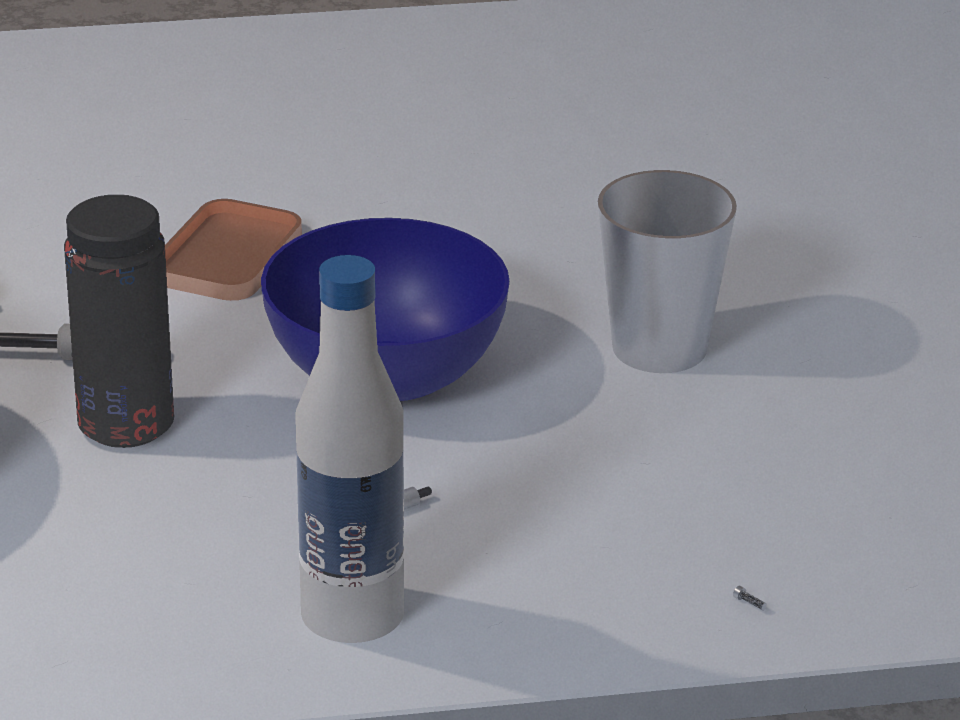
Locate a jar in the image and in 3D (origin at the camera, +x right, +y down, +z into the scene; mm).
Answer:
(119,320), at (-220, -24, 1772)

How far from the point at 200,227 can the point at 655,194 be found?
1.126 feet

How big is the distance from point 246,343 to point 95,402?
156 millimetres

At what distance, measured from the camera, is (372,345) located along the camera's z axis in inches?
62.32

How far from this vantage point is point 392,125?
7.204 feet

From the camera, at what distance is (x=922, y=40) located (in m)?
2.328

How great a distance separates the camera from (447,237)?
75.86 inches

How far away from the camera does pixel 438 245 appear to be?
1933 mm

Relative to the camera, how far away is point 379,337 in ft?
6.341

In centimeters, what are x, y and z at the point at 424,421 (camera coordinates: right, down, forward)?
(-3.5, 3.9, 185.8)

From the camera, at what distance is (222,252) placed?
2.028 metres

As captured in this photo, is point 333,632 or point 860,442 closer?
point 333,632

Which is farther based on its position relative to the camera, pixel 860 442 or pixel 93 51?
pixel 93 51

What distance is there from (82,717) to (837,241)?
710mm

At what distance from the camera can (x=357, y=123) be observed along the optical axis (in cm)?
219.8

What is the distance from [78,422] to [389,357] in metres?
0.203

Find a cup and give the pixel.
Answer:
[664, 265]

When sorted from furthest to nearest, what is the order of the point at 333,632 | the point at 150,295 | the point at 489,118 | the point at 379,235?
the point at 489,118 → the point at 379,235 → the point at 150,295 → the point at 333,632

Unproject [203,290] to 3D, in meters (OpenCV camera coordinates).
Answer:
(-0.188, -0.047, 1.982)
